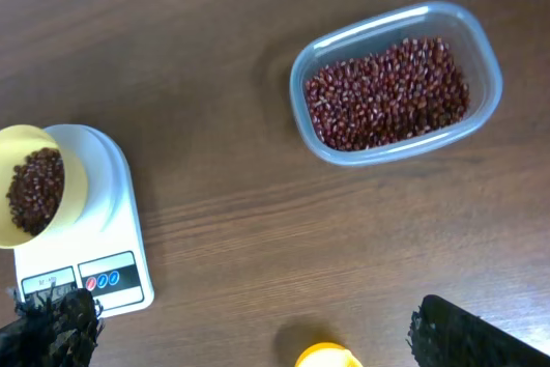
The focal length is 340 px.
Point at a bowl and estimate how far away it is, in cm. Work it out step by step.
Position in the image: (431, 20)
Opposite edges: (295, 119), (493, 53)
Apparent span = √((493 − 295)² + (119 − 53)²) = 209 px
Physical span ≈ 16.3 cm
Depth = focal length × physical span ÷ apparent span = 340 × 16.3 ÷ 209 = 26.5 cm
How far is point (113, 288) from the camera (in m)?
0.355
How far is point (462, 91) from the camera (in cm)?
29.1
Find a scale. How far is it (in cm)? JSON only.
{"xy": [88, 255], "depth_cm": 36.1}
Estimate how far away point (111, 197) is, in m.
0.353
